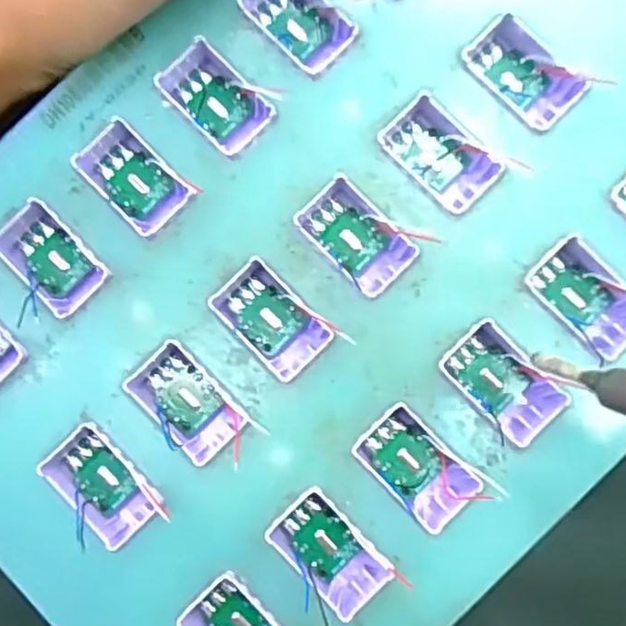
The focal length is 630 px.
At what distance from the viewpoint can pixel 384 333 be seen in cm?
17.0

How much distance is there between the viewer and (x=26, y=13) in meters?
0.162

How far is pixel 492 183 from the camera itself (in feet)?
0.570

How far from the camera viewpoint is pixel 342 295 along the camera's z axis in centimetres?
17.2

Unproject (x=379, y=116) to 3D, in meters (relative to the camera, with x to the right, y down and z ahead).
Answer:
(0.018, -0.054, 0.178)

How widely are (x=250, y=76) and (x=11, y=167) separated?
0.235ft

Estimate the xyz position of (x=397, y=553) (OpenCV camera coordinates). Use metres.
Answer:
(0.022, 0.063, 0.163)

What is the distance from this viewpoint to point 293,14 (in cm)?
18.9

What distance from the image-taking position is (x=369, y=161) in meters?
0.176

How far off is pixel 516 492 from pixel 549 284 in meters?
0.058

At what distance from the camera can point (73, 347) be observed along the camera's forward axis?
0.171 meters

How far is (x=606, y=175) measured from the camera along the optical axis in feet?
0.570

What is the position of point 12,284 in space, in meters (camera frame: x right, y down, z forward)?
(-0.084, -0.008, 0.175)

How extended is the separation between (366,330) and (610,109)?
8.9cm

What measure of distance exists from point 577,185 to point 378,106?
5.8 centimetres

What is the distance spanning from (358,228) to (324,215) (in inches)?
0.41

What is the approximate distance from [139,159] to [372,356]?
3.48 inches

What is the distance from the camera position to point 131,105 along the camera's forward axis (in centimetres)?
17.9
